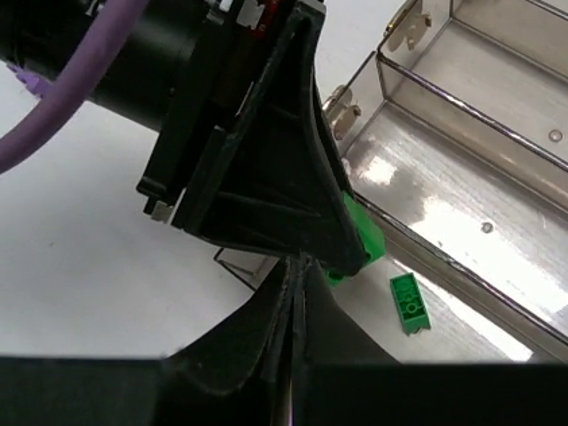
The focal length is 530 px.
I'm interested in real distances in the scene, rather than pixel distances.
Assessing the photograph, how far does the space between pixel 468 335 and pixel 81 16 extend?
0.271 metres

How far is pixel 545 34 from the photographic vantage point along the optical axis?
32.1 cm

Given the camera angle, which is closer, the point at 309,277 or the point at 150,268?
the point at 309,277

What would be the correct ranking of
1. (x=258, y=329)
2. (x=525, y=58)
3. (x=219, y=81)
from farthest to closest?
(x=525, y=58)
(x=219, y=81)
(x=258, y=329)

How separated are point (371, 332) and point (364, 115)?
0.146 meters

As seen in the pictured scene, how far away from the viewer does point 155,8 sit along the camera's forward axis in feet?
0.600

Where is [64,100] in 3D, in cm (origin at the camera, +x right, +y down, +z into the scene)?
(-5.2, -2.7, 12.9)

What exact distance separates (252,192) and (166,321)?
7.96 inches

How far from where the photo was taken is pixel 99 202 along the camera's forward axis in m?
0.419

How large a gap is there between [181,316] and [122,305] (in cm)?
4.8

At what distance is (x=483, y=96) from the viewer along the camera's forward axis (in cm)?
35.8

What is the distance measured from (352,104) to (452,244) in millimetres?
112

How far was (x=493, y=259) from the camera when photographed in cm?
32.9

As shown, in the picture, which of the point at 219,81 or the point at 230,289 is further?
the point at 230,289

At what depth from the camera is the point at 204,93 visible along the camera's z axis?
179mm

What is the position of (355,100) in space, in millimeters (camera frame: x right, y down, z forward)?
(46, -72, 334)

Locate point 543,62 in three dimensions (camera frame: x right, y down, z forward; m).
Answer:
(0.177, -0.103, 0.348)

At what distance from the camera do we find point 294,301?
10.9 cm

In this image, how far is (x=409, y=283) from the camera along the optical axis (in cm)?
33.0

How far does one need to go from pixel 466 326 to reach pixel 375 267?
0.068 m

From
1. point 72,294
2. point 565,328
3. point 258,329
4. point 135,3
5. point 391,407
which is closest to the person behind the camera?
point 391,407

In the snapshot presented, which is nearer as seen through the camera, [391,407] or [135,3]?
[391,407]

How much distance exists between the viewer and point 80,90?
12.8 cm
